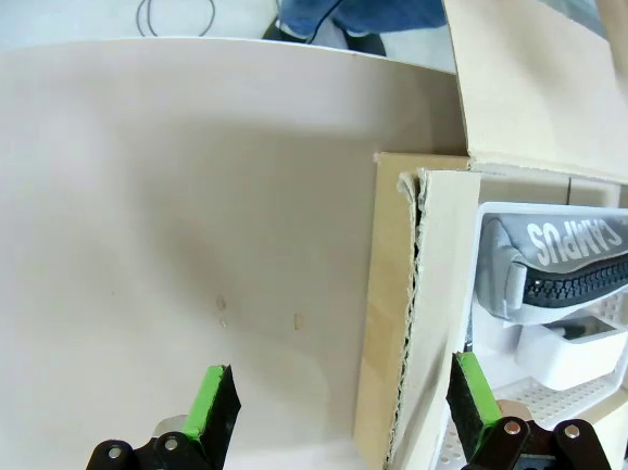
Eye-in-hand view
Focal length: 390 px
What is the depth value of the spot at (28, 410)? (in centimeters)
~22.5 centimeters
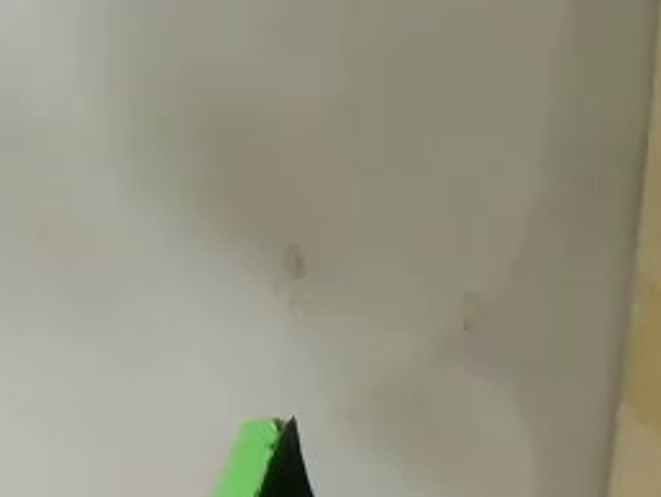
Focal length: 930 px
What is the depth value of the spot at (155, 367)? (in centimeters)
~27.8 centimeters
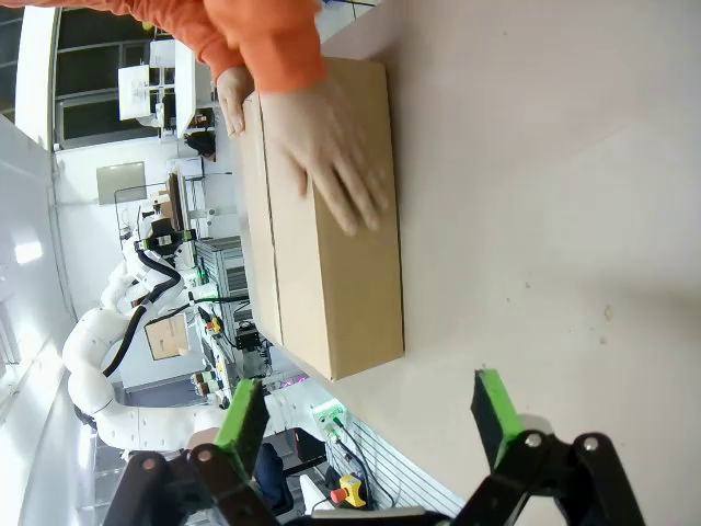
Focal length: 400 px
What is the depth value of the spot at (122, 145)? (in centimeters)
~479.4 centimeters
